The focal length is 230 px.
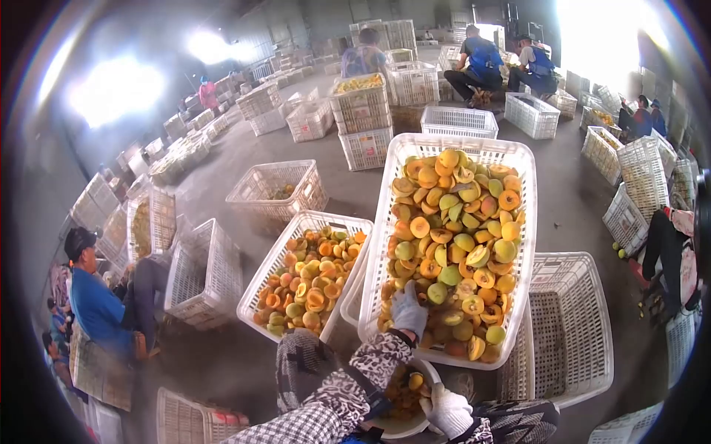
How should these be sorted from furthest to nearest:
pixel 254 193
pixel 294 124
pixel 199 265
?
1. pixel 294 124
2. pixel 254 193
3. pixel 199 265

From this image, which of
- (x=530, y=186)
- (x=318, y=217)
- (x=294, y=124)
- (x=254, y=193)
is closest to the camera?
(x=530, y=186)

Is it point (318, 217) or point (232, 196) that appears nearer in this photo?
point (318, 217)

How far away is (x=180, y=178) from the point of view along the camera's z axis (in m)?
2.35

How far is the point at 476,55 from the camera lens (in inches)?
59.86

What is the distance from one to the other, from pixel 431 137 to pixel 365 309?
427 mm

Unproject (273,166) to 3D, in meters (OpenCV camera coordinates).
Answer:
(-0.562, -0.377, 1.269)

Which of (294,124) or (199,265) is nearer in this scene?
(199,265)

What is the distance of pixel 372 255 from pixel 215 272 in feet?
2.71

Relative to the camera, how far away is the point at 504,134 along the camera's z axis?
1738 mm

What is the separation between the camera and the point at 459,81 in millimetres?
1790

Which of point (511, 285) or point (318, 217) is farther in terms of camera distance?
point (318, 217)

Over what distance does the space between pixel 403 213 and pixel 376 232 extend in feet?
0.27

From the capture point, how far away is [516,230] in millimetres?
424

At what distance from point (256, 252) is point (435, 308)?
1.24 meters

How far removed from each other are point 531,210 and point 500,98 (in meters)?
2.01

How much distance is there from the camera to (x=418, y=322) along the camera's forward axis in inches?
17.03

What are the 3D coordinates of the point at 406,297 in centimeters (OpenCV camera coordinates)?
(9.1, 15.5, 48.4)

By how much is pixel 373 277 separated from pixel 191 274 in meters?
1.18

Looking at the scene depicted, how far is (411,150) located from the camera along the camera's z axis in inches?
23.02

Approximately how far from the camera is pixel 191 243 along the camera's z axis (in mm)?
1101

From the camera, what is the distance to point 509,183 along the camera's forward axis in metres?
0.46

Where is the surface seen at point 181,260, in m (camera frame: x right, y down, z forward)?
(-1.086, 0.189, 1.004)
